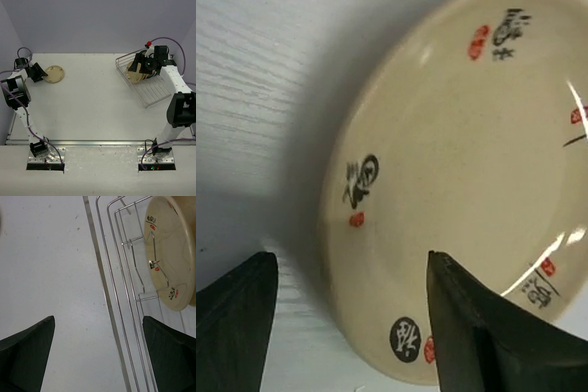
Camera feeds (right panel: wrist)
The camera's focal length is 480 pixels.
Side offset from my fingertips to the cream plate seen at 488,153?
2.0 inches to the right
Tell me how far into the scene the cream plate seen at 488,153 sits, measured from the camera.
6.9 inches
